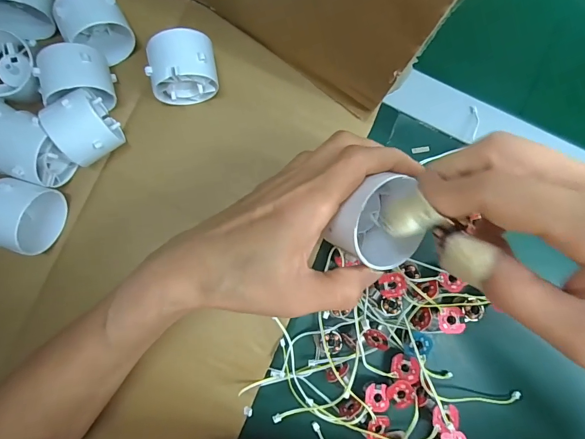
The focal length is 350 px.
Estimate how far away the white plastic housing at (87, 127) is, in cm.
26.1
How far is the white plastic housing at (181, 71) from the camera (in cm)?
26.8
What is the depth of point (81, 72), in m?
0.25
